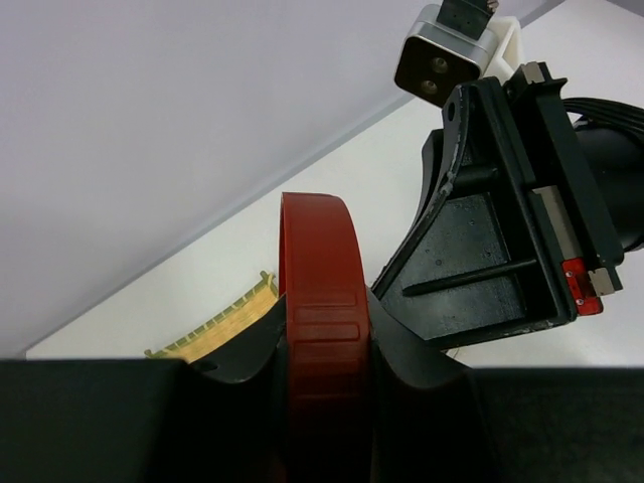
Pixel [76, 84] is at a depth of 0.409 m.
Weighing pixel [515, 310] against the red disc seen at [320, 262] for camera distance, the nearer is the red disc seen at [320, 262].
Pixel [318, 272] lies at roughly 0.096 m from the camera.
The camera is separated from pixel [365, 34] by 0.534 m.
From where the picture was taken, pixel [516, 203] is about 0.147 m away.
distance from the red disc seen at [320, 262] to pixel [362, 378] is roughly 0.029 m
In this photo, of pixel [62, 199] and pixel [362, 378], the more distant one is pixel [62, 199].
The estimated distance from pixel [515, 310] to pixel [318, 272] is 0.092 m.
